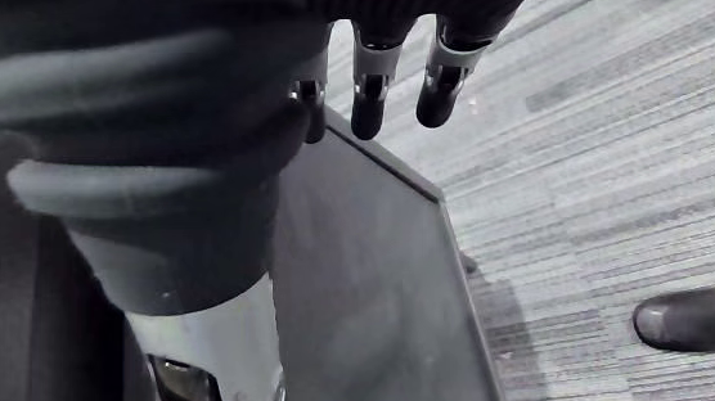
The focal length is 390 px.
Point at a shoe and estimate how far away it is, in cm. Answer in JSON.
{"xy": [680, 319], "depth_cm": 46.0}
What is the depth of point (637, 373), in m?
0.483
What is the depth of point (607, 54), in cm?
57.4
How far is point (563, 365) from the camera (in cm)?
53.2
